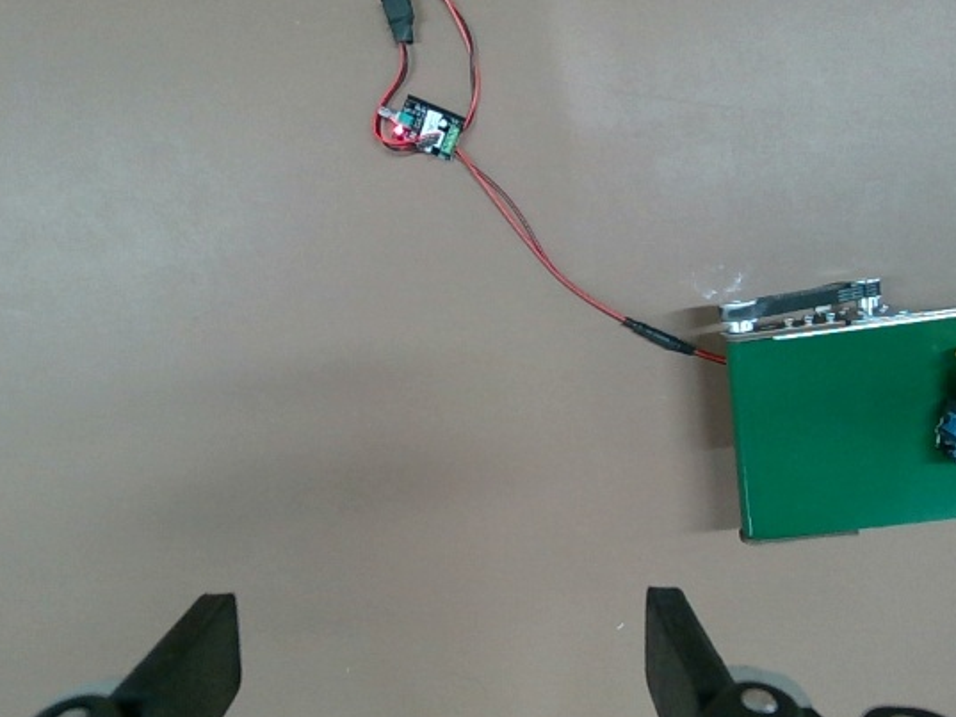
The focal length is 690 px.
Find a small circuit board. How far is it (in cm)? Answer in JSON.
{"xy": [426, 125], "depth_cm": 53.3}
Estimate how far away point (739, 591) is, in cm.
58.4
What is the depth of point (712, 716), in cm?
10.4
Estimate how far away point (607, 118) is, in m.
0.529
